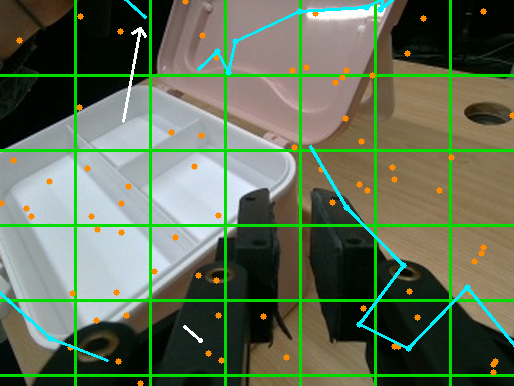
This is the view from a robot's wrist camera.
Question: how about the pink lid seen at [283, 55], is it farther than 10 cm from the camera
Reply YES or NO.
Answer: YES

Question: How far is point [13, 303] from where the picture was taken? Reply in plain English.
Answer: In camera coordinates, point [13, 303] has a depth of 20.1 cm.

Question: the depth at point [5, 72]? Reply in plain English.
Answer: Point [5, 72] sits 33.4 cm from the camera.

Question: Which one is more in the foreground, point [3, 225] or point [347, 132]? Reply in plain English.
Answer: For point [3, 225] versus point [347, 132], closer to the camera is point [3, 225].

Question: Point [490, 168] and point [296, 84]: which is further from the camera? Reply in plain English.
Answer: Between point [490, 168] and point [296, 84], the more distant from the lens is point [490, 168].

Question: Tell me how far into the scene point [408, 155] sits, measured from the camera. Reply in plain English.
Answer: Point [408, 155] lies at roughly 38.3 cm from the camera.

